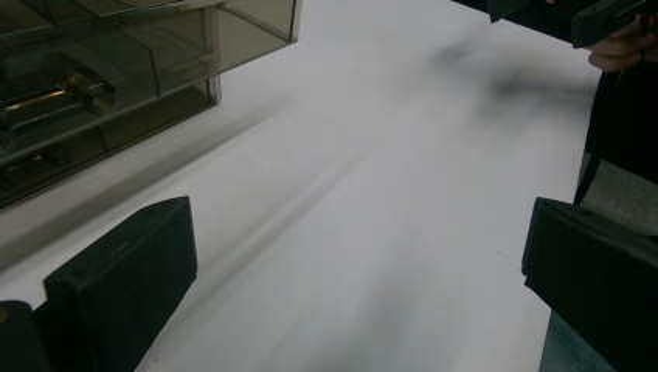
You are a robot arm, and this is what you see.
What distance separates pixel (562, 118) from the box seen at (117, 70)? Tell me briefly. Approximately 360 millimeters.
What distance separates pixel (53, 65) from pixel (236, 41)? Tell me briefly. Approximately 65 millimeters.
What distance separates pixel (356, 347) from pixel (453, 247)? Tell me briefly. Approximately 83 millimeters.
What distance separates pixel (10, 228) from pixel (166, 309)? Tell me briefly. Approximately 136 millimeters.
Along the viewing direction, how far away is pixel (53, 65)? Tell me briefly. It's 86 millimeters away.
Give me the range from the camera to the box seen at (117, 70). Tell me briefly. The depth is 100 millimeters.
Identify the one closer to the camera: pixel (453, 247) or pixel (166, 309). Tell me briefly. Pixel (166, 309).
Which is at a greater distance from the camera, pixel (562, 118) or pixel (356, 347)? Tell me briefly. Pixel (562, 118) is farther.
